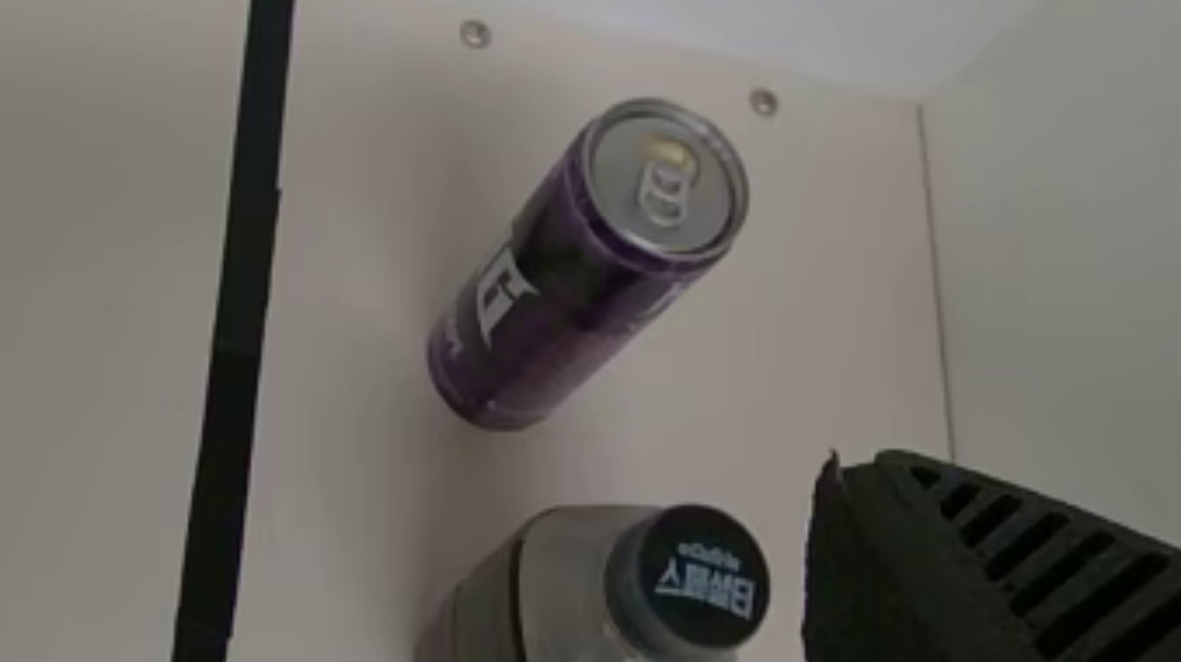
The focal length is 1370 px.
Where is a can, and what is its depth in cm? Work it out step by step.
Position in the image: (642, 203)
Edge pixels: (522, 205), (643, 326)
Size in the image = sqrt((643 - 522)^2 + (326 - 205)^2) = 171 px
Real size: about 5.4 cm
Distance = focal length * real size / size in the image = 1370 * 5.4 / 171 = 43.3 cm
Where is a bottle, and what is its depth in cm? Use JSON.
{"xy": [590, 639], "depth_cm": 36.5}
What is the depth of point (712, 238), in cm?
40.7
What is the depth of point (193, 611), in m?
0.472
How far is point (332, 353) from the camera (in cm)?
52.1
